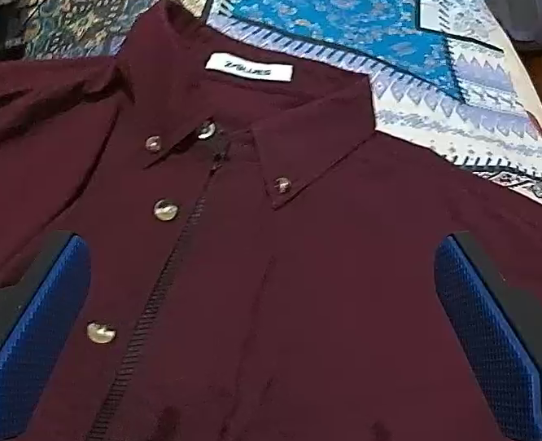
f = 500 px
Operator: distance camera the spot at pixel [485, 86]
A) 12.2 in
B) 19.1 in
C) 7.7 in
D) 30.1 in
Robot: B
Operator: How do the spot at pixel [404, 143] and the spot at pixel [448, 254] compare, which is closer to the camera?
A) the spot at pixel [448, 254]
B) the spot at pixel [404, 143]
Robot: A
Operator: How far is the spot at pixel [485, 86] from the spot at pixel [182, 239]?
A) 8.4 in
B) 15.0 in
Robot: B
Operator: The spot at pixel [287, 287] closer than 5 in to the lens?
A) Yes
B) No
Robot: B
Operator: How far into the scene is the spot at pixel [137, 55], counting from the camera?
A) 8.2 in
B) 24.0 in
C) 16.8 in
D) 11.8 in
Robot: D
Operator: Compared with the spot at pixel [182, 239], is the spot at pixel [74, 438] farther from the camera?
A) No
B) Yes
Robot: A
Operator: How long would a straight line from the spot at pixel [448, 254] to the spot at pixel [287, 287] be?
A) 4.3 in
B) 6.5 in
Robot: B
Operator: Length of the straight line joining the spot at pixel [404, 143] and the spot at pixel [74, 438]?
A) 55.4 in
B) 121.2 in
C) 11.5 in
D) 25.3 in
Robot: C
